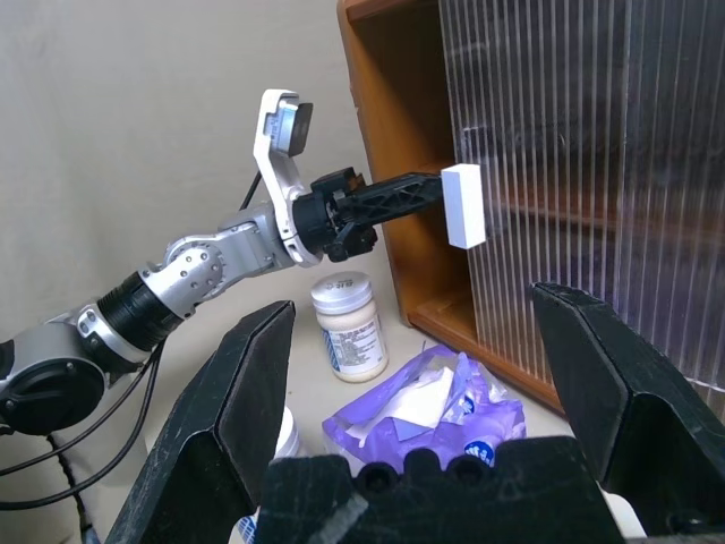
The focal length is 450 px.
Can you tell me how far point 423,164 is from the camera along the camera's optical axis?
40.5cm

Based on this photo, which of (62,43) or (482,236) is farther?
(62,43)

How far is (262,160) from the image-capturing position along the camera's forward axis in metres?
0.309

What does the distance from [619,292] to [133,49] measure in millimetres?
734

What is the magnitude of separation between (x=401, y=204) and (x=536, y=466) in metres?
0.254

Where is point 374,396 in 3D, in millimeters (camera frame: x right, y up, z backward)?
(10, -77, -277)

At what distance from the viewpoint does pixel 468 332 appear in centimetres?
38.3

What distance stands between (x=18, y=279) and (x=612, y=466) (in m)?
0.819

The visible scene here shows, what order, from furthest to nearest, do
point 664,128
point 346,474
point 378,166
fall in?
point 378,166
point 664,128
point 346,474

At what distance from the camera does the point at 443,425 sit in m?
0.248

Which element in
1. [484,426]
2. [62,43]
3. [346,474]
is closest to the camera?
[346,474]

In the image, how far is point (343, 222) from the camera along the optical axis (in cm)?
31.5

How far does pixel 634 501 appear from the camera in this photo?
0.240 ft

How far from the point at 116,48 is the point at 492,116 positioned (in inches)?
25.17

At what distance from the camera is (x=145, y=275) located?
31.9 centimetres

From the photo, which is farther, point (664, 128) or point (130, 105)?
point (130, 105)

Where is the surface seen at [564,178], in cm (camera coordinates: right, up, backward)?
(10.8, 4.9, -23.3)

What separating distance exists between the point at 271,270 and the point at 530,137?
205 mm

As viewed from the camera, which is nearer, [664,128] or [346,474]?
[346,474]

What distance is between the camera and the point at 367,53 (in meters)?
0.347

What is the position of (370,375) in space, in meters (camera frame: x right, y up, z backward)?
(0.011, -0.091, -0.394)

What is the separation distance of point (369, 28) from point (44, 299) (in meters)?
0.659

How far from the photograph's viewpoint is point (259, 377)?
86 millimetres
